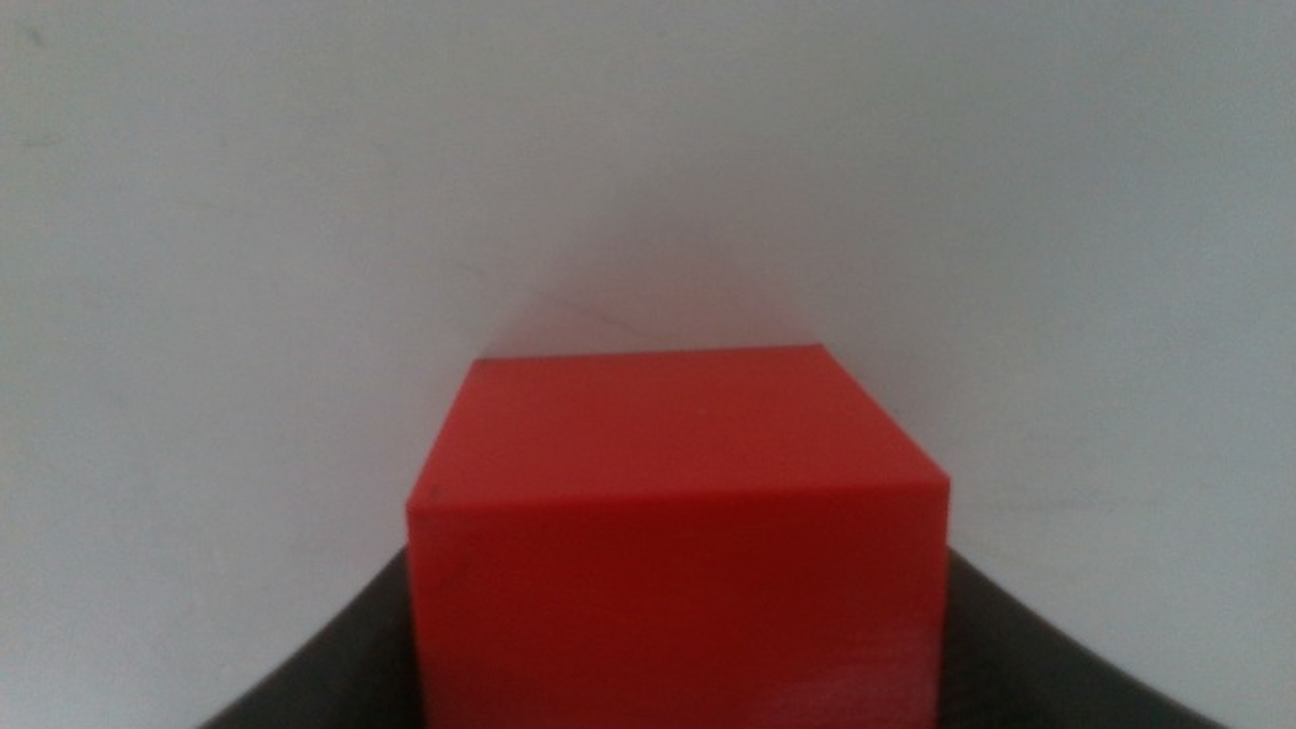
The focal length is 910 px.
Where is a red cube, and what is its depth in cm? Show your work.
Location: (681, 505)
Edges: (410, 537), (944, 537)
Size in pixels = 944 − 410 = 534 px
Actual size ≈ 5.2 cm
Depth = focal length × actual size ÷ size in pixels = 910 × 5.2 ÷ 534 = 8.9 cm
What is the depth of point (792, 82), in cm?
12.0
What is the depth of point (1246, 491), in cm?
14.0
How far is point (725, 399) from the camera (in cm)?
11.2
